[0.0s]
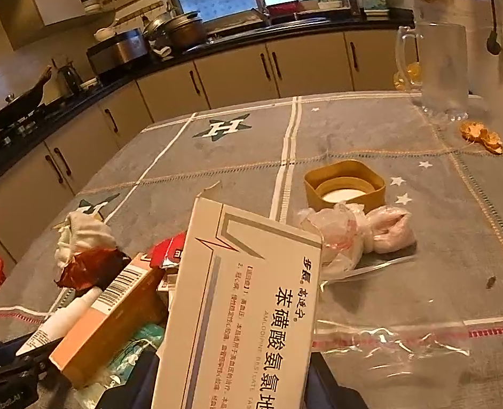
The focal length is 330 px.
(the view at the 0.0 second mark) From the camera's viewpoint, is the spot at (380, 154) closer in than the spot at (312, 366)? no
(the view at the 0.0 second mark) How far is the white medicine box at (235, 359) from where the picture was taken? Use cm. 9.4 cm
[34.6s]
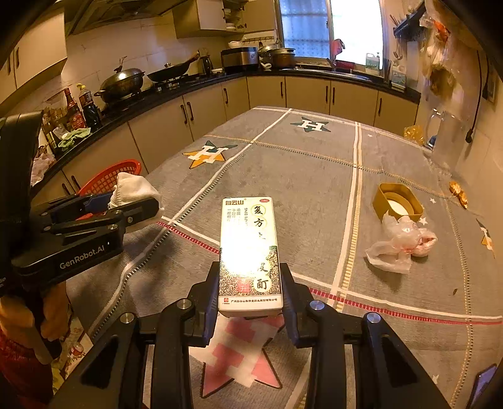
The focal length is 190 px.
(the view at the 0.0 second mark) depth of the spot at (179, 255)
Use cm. 21.0 cm
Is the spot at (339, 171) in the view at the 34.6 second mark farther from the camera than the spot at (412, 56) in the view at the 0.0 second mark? no
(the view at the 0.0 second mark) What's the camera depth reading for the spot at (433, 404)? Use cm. 13.3 cm
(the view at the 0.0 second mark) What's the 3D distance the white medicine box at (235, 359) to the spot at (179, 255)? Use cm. 12.4 cm
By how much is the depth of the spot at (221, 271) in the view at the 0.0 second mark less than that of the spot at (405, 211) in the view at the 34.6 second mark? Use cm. 10.7 cm
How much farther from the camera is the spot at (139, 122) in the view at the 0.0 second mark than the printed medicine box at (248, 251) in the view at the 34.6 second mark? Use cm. 154.5 cm
